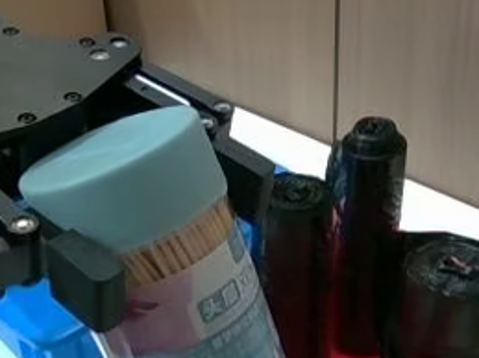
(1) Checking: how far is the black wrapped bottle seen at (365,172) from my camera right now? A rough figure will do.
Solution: About 410 mm from the camera.
